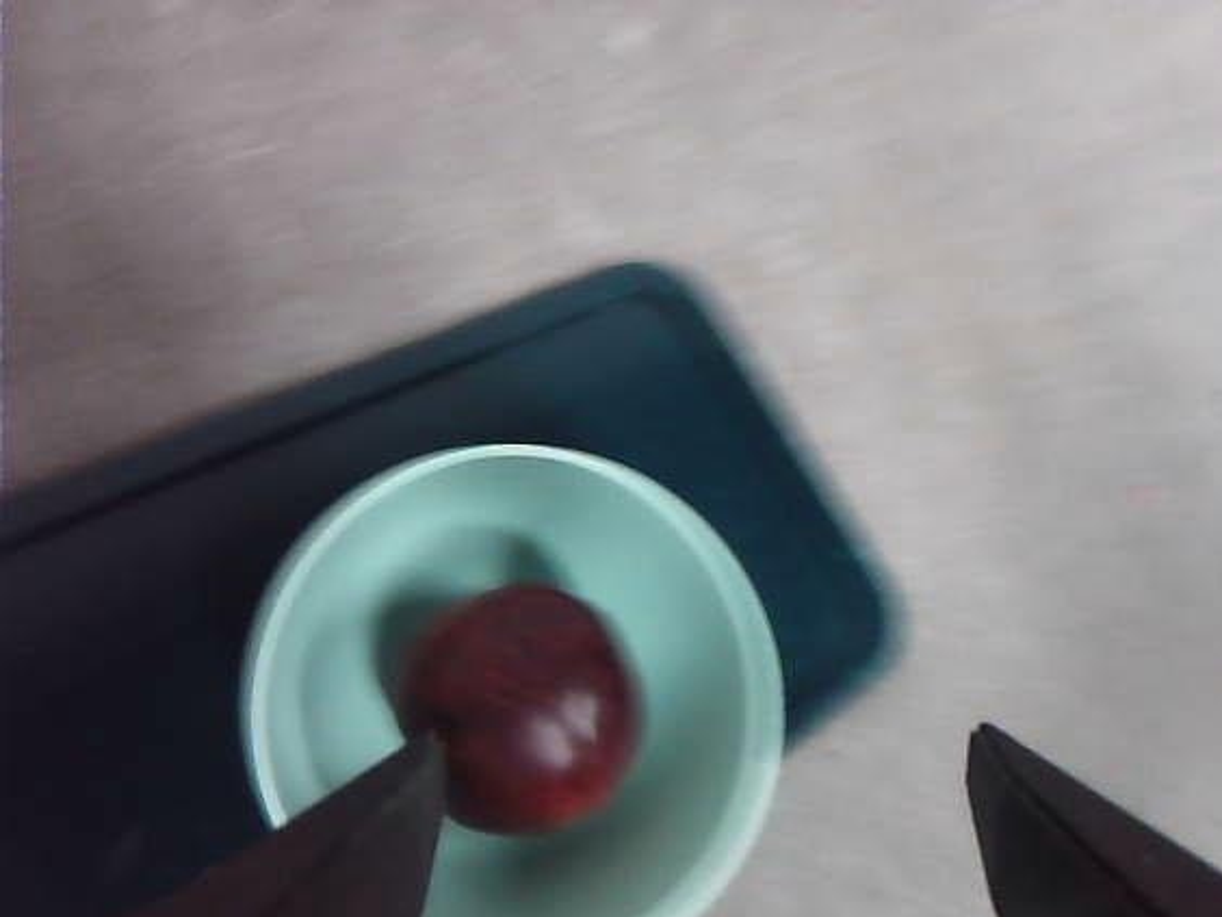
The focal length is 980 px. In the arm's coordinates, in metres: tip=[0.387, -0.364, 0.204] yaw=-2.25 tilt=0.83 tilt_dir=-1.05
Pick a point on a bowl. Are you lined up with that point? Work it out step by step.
Bowl: at (700, 768)
Where the gripper would land if lowered straight down: (492, 856)
Gap right in the picture ≈ 0.046 m
Gap up in the picture ≈ 0.021 m
Picture right, in the arm's axes = (cos(yaw), sin(yaw)) = (cos(-2.25), sin(-2.25)) = (-0.628, -0.778)
Picture up, in the arm's axes = (-sin(yaw), cos(yaw)) = (0.778, -0.628)
Move = gap right × picture right + gap up × picture up = 0.046 × (-0.628, -0.778) + 0.021 × (0.778, -0.628) = (-0.013, -0.049) m
New position = tip + move = (0.387, -0.364) + (-0.013, -0.049) = (0.374, -0.413) m
Length of the move = √((-0.013)² + (-0.049)²) = 0.051 m
Lined up (within 0.02 m)? 0.051 ≥ 0.02, so no
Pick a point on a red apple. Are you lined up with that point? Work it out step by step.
Red apple: at (516, 677)
Where the gripper would land if lowered straight down: (492, 856)
Gap right in the picture ≈ -0.006 m (measured parallel to the ground, though from here the point appears right of the landing spot)
Gap up in the picture ≈ 0.036 m
Picture right, in the arm's axes = (cos(yaw), sin(yaw)) = (cos(-2.25), sin(-2.25)) = (-0.628, -0.778)
Picture up, in the arm's axes = (-sin(yaw), cos(yaw)) = (0.778, -0.628)
Move = gap right × picture right + gap up × picture up = -0.006 × (-0.628, -0.778) + 0.036 × (0.778, -0.628) = (0.032, -0.018) m
New position = tip + move = (0.387, -0.364) + (0.032, -0.018) = (0.419, -0.382) m
Length of the move = √(0.032² + (-0.018)²) = 0.037 m
Lined up (within 0.02 m)? 0.037 ≥ 0.02, so no
